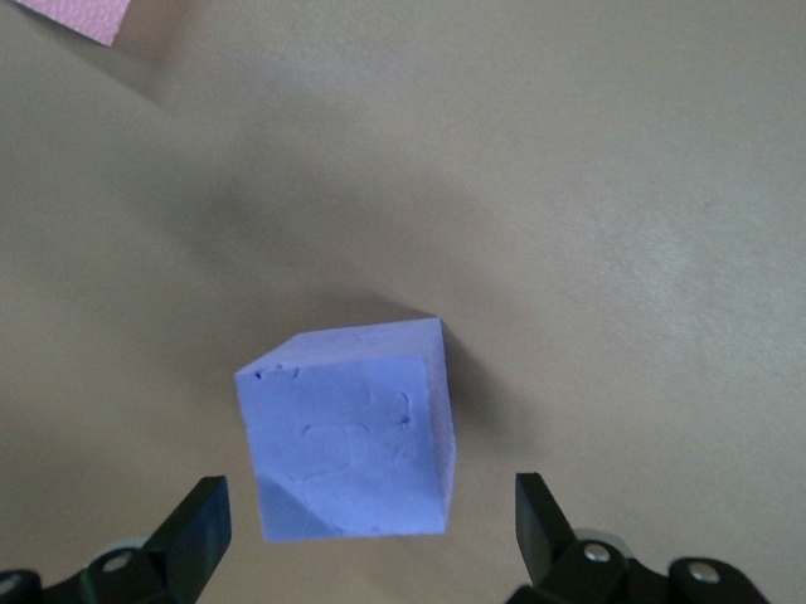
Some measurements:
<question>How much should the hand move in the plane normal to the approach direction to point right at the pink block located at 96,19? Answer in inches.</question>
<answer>4.4 left; 6.6 up</answer>
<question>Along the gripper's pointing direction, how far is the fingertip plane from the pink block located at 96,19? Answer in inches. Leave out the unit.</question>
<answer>1.9</answer>
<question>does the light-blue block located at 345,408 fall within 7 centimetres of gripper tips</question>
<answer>yes</answer>
